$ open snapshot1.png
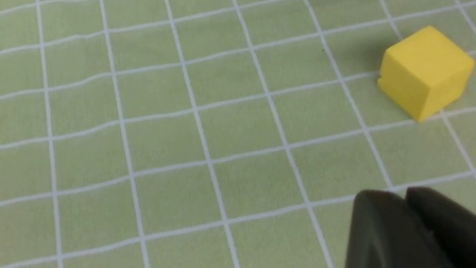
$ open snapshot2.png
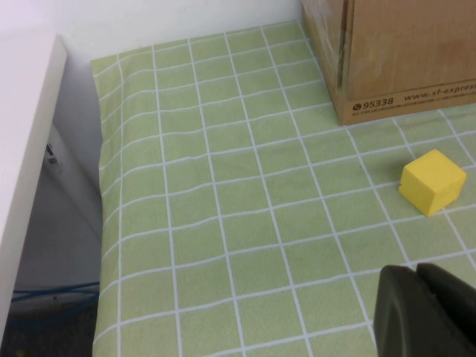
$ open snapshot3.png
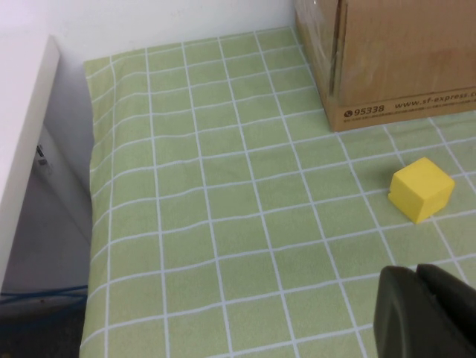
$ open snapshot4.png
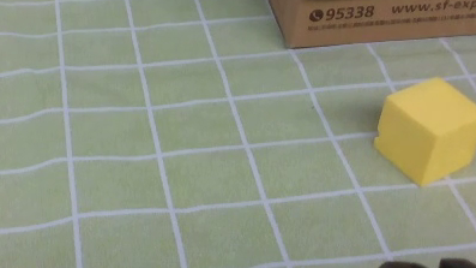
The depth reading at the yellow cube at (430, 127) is 0.358 m.
